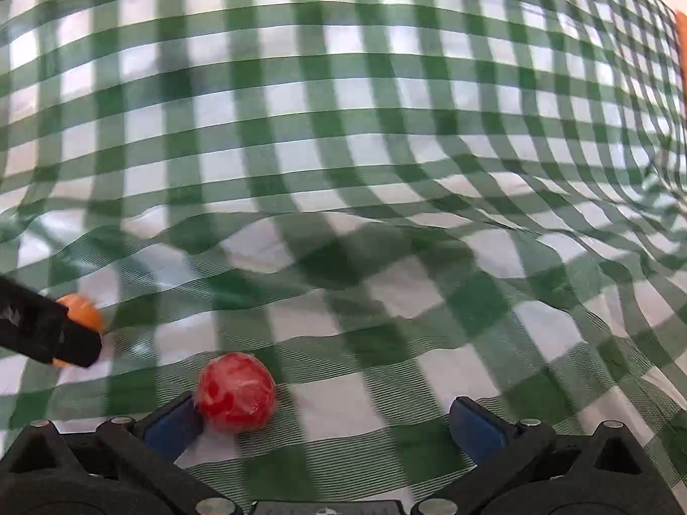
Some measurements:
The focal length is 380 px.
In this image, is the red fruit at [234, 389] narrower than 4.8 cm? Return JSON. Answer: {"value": true}
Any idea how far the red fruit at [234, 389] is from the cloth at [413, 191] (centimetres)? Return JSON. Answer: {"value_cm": 22.2}
